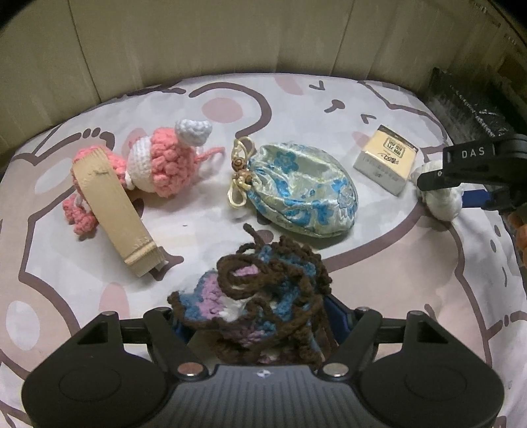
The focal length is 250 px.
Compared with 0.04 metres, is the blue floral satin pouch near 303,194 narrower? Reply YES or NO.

NO

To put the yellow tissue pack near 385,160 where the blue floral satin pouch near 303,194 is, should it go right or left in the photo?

left

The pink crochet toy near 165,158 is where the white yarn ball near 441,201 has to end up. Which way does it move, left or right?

left

